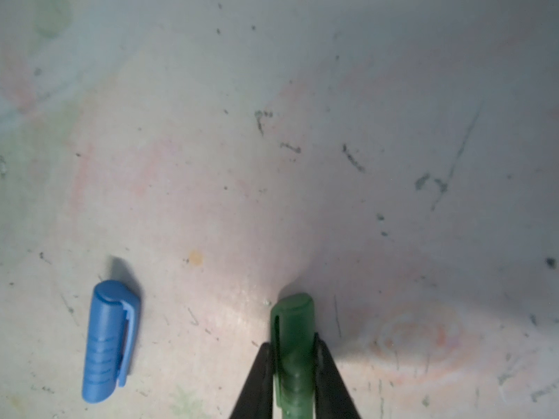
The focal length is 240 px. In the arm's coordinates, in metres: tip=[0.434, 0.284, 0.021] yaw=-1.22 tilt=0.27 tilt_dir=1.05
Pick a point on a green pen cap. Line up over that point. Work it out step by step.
Green pen cap: pixel (292, 313)
Where the gripper would land: (287, 354)
Offset right in the image ~ 0.002 m
Offset up in the image ~ 0.021 m
Image right, in the arm's axes = (cos(yaw), sin(yaw)) = (cos(-1.22), sin(-1.22)) = (0.344, -0.939)
Image up, in the arm's axes = (-sin(yaw), cos(yaw)) = (0.939, 0.344)
Move = offset right * image right + offset up * image up = 0.002 * (0.344, -0.939) + 0.021 * (0.939, 0.344) = (0.020, 0.005) m
Goal = tip + move = (0.434, 0.284) + (0.020, 0.005) = (0.454, 0.289) m
Length of the move = sqrt(0.020**2 + 0.005**2) = 0.021 m
Lined up before moving (within 0.02 m)? 0.021 >= 0.02, so no
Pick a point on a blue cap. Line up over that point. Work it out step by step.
Blue cap: pixel (115, 303)
Where the gripper would land: (287, 354)
Offset right in the image ~ -0.067 m
Offset up in the image ~ 0.019 m
Image right, in the arm's axes = (cos(yaw), sin(yaw)) = (cos(-1.22), sin(-1.22)) = (0.344, -0.939)
Image up, in the arm's axes = (-sin(yaw), cos(yaw)) = (0.939, 0.344)
Move = offset right * image right + offset up * image up = -0.067 * (0.344, -0.939) + 0.019 * (0.939, 0.344) = (-0.005, 0.069) m
Goal = tip + move = (0.434, 0.284) + (-0.005, 0.069) = (0.429, 0.353) m
Length of the move = sqrt((-0.005)**2 + 0.069**2) = 0.069 m
Lined up before moving (within 0.02 m)? 0.069 >= 0.02, so no
